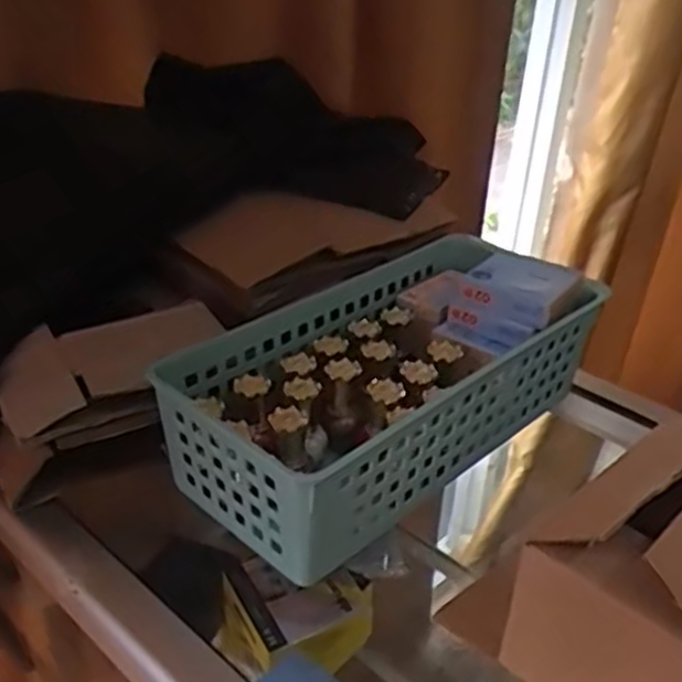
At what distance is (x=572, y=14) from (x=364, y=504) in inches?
40.62

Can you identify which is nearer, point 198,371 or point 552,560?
point 552,560

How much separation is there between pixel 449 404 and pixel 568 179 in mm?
894

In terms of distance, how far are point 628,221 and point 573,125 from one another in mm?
165

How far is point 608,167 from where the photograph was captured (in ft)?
3.82

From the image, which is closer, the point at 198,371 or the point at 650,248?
the point at 198,371

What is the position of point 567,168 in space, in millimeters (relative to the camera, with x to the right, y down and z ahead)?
(351, -267, 1255)

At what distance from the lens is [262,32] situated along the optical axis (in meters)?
0.78

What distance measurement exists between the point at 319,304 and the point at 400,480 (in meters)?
0.14

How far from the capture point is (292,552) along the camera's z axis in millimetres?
419

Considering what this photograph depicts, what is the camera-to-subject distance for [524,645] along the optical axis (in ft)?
1.22

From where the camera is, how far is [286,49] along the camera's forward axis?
2.771 feet

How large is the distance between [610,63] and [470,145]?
13.41 inches

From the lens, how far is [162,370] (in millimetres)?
455

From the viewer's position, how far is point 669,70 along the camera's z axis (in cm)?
107.5

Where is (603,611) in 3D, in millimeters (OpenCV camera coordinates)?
(108, 112, 333)

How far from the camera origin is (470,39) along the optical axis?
0.81 m

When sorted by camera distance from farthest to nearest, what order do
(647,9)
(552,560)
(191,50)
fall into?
(647,9) → (191,50) → (552,560)

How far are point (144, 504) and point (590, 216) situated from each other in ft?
2.61

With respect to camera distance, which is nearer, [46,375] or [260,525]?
[260,525]

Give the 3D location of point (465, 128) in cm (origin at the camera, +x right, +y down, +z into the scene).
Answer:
(13.3, -22.8, 86.9)

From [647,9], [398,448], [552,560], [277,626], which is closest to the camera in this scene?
[552,560]

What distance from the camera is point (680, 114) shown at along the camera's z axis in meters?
1.14
